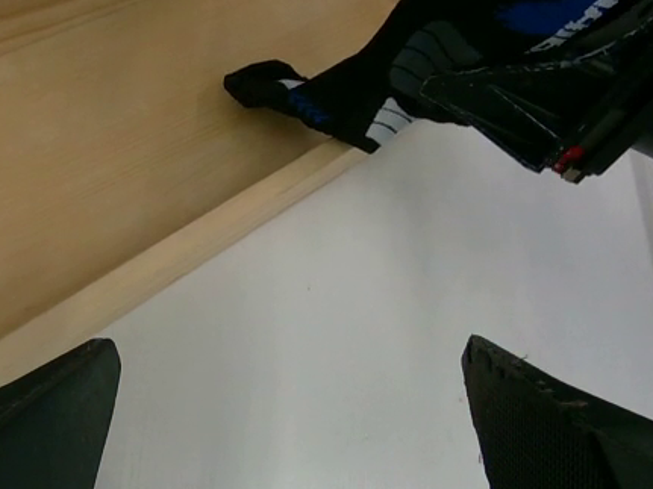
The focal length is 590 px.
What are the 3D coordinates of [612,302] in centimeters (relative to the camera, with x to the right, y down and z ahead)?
(25.9, 5.3, 55.4)

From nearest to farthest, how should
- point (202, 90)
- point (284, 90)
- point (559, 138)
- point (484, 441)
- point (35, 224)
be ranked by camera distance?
point (484, 441) < point (559, 138) < point (35, 224) < point (284, 90) < point (202, 90)

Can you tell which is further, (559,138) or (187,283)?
(187,283)

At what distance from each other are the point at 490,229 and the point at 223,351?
0.268 m

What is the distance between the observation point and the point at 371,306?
0.465 m

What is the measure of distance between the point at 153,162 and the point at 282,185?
4.08 inches

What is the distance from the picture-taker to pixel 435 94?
34.4 cm

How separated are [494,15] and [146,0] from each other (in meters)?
0.323

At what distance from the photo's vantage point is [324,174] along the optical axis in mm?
464

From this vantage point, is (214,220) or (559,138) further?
(214,220)

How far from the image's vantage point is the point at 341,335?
1.464 ft

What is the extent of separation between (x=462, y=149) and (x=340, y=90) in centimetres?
21.5

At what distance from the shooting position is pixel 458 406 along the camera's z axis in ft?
1.493

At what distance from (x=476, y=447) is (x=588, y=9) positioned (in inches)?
12.05

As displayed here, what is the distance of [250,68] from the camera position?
47.0 centimetres

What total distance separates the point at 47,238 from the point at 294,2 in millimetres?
324

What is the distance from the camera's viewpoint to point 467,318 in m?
0.492

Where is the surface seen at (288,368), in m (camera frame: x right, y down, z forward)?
(-0.027, 0.089, 0.421)

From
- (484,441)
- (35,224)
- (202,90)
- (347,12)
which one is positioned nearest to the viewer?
(484,441)

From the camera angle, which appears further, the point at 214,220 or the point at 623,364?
the point at 623,364

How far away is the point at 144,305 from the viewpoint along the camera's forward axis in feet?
1.323

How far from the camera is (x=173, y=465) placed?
1.203ft

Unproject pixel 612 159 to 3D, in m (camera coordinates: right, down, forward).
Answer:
(0.145, -0.043, 0.313)
